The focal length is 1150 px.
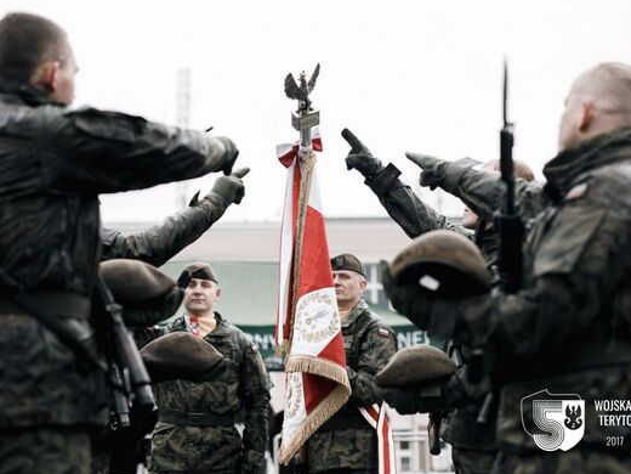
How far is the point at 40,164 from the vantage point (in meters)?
4.42

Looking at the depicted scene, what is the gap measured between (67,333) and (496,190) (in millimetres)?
2373

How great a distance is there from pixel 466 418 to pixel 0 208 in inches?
145

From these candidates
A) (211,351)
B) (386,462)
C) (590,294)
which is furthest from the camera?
(386,462)

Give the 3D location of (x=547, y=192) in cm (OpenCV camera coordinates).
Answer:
(96, -18, 474)

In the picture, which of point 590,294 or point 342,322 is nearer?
point 590,294

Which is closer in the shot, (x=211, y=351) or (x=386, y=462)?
(x=211, y=351)

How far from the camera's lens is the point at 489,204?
5770 mm

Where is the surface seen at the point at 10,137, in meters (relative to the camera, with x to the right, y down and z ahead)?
(-1.19, -0.39, 4.47)

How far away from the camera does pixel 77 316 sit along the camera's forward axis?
4.46 meters

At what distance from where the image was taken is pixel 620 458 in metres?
4.26

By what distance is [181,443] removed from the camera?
9715mm

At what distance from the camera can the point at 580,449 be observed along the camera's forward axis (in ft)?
14.1

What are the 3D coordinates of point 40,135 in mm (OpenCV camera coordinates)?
(-1062, -391, 4435)

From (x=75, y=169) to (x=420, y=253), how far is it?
4.47ft

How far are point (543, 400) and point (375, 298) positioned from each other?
24233mm

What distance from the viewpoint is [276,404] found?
24.7 metres

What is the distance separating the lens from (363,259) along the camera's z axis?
2821 centimetres

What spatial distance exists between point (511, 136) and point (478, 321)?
86 centimetres

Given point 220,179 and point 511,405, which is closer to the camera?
point 511,405

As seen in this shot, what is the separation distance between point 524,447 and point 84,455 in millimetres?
1683

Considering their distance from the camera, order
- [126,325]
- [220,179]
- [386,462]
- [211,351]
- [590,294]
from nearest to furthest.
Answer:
[590,294] → [126,325] → [211,351] → [220,179] → [386,462]

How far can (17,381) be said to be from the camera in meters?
4.25
